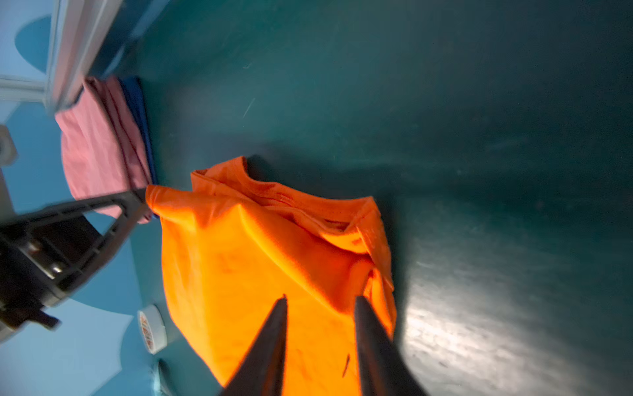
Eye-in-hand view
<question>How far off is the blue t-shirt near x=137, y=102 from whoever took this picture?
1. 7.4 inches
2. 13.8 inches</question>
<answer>2. 13.8 inches</answer>
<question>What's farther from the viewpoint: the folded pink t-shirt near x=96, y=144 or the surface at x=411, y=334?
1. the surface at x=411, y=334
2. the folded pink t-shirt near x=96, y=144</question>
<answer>2. the folded pink t-shirt near x=96, y=144</answer>
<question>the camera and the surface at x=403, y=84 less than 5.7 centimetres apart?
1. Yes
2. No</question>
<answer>2. No</answer>
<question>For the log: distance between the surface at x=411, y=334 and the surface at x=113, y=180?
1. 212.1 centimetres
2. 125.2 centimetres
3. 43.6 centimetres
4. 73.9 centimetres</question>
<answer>3. 43.6 centimetres</answer>
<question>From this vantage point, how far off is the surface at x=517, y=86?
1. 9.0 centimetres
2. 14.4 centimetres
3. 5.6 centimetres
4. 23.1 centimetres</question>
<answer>1. 9.0 centimetres</answer>
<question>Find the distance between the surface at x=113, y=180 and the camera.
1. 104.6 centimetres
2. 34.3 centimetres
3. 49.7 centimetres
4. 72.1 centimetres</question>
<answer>2. 34.3 centimetres</answer>
